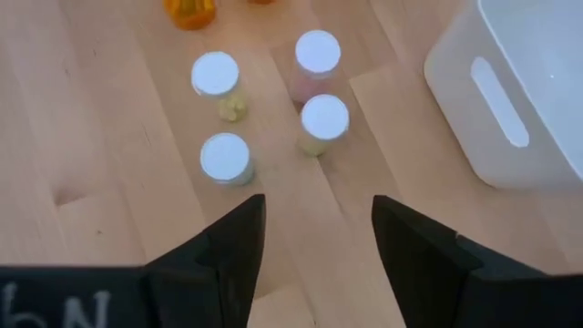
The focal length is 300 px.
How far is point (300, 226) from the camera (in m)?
0.210
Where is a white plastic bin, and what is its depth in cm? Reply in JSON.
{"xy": [505, 62], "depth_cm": 15.5}
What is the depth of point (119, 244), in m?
0.202
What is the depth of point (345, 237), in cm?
20.9
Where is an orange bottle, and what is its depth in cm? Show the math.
Location: (193, 13)
Opposite edges: (169, 15), (215, 15)
Span in the image = 215 − 169 = 46 px
Actual span ≈ 3.4 cm
Distance from the camera = focal length × actual span ÷ span in the image = 300 × 3.4 ÷ 46 = 22.2 cm
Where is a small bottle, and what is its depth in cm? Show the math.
Location: (215, 68)
Opposite edges: (197, 92), (238, 83)
Span in the image = √((238 − 197)² + (92 − 83)²) = 42 px
Actual span ≈ 2.3 cm
Distance from the camera = focal length × actual span ÷ span in the image = 300 × 2.3 ÷ 42 = 16.4 cm
